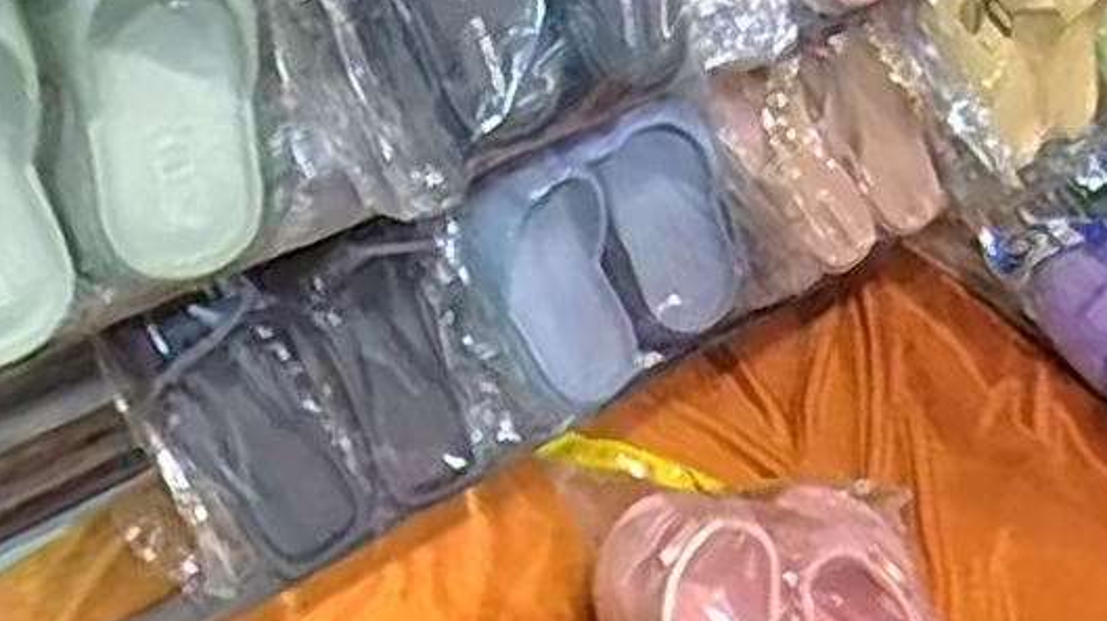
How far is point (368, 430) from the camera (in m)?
0.795
